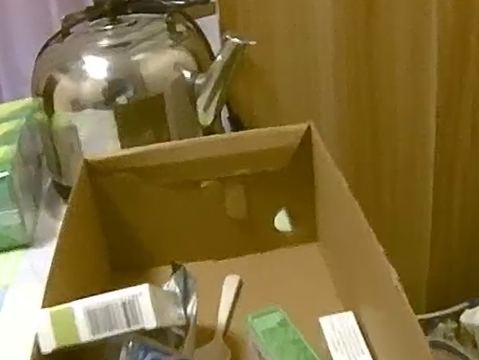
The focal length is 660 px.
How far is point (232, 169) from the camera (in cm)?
59.1
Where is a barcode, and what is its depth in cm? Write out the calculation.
Location: (117, 316)
Opposite edges: (83, 323), (143, 310)
Apparent span = sqrt((143 - 83)^2 + (323 - 310)^2) = 61 px
True span ≈ 3.5 cm
Distance from the camera = focal length * true span / apparent span = 660 * 3.5 / 61 = 37.9 cm
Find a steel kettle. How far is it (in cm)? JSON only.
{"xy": [126, 75], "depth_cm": 69.5}
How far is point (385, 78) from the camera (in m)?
0.88
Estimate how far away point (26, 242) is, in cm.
69.9
